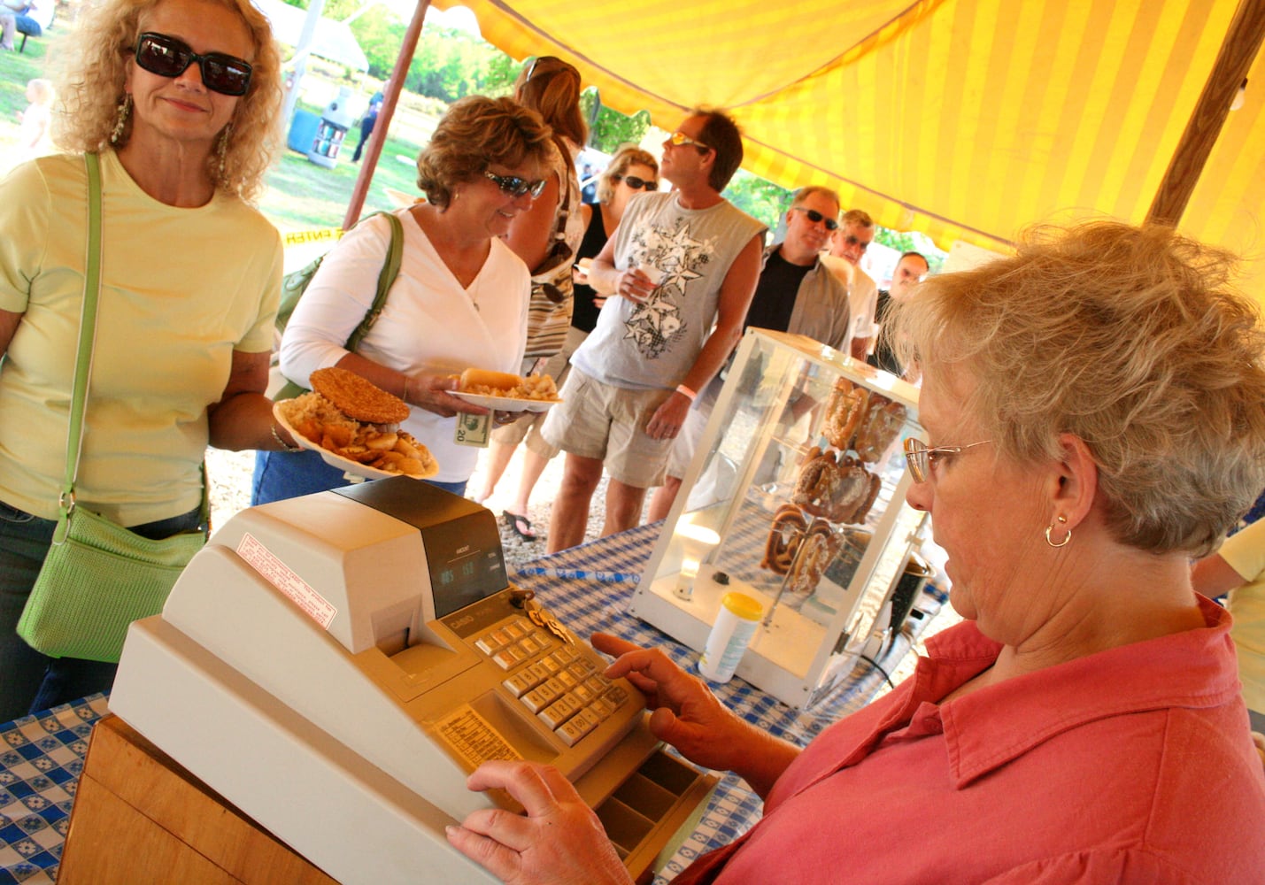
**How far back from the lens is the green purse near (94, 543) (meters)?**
1.47 metres.

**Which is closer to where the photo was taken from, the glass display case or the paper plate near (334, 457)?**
The paper plate.

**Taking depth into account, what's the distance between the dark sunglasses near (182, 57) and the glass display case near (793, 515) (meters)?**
1.09 metres.

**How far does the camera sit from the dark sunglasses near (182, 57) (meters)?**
1.48 metres.

